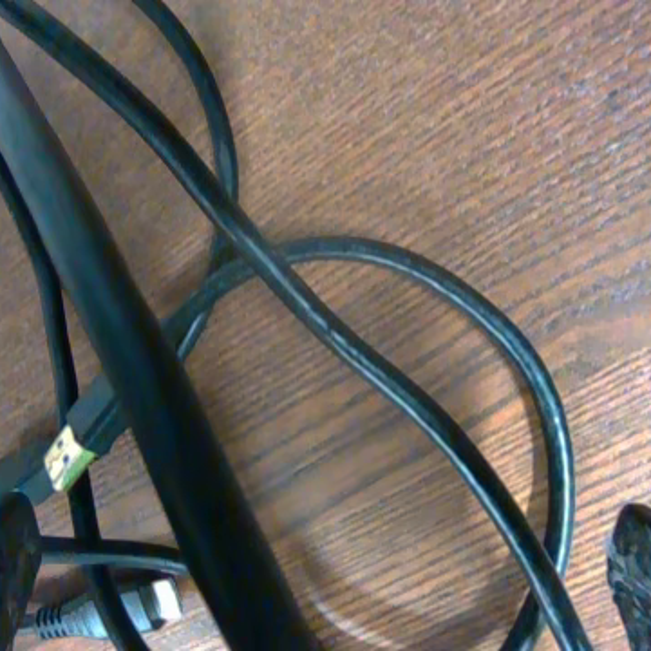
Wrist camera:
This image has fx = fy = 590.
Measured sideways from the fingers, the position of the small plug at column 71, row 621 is 74 millimeters left.
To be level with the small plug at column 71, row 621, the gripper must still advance 44 millimeters.
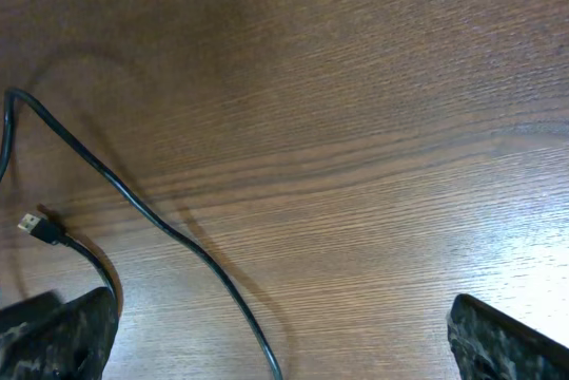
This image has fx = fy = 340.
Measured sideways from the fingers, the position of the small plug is 196 millimeters left.
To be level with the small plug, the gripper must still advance 157 millimeters.
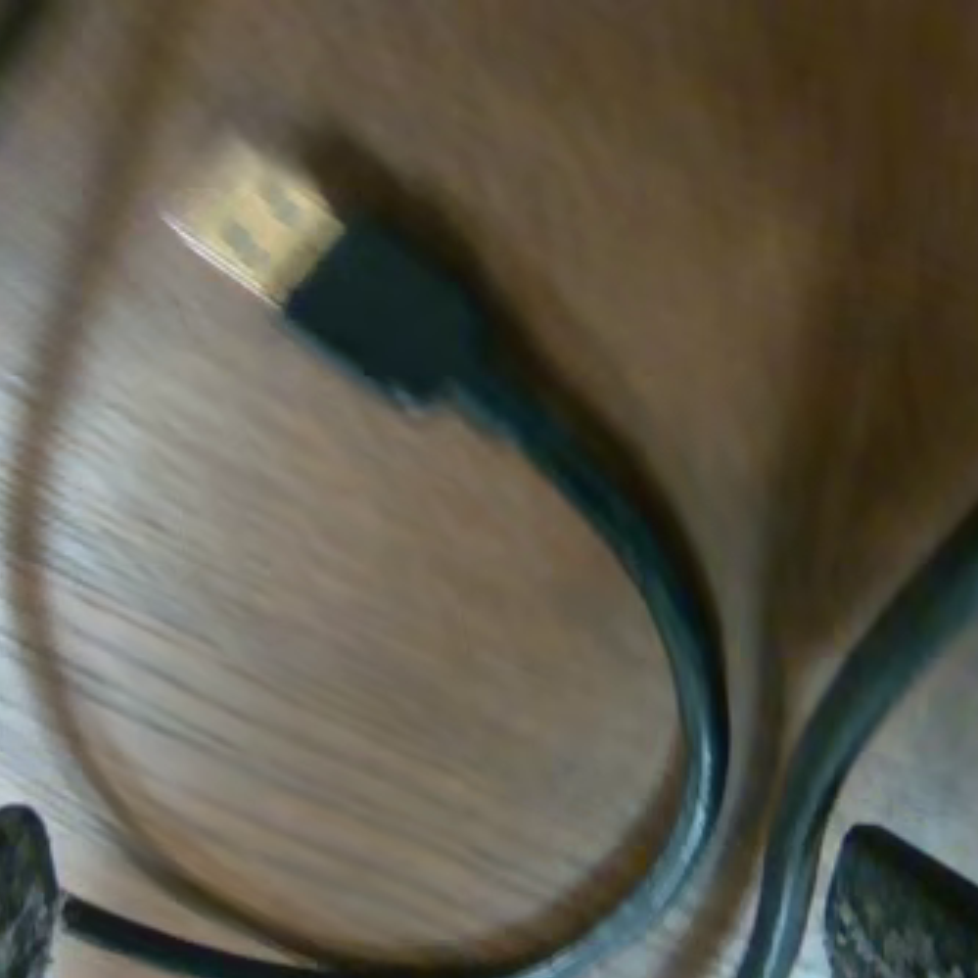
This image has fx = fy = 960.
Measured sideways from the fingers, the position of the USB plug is 13 millimeters left.
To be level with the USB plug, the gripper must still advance 36 millimeters.
